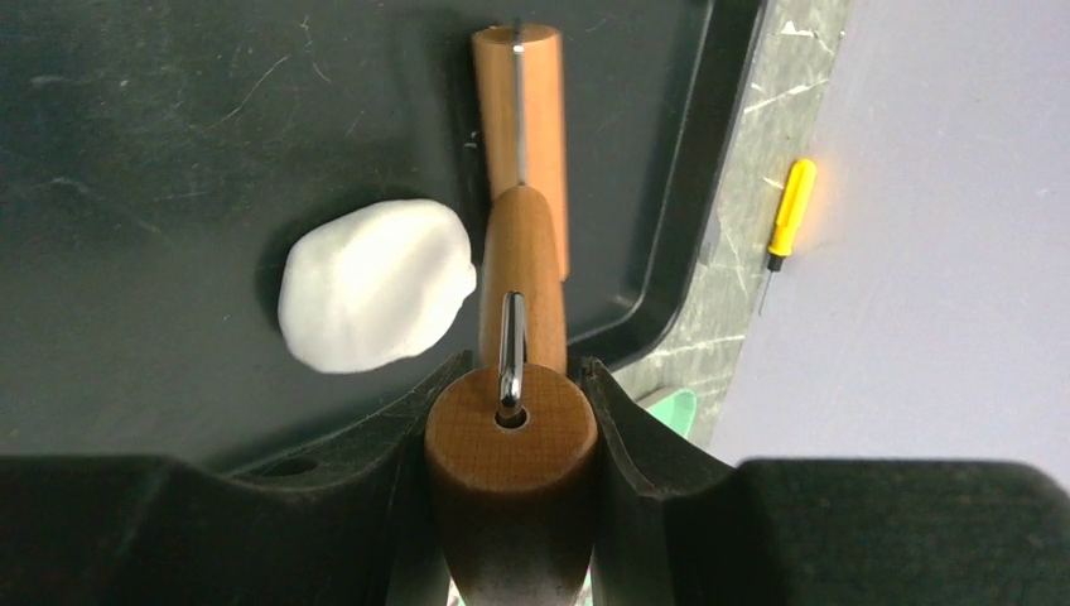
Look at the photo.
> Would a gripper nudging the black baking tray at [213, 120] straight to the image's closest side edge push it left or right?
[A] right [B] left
B
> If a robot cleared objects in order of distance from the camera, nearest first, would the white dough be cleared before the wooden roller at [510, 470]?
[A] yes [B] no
B
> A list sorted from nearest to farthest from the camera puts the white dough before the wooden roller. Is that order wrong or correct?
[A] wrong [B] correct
A
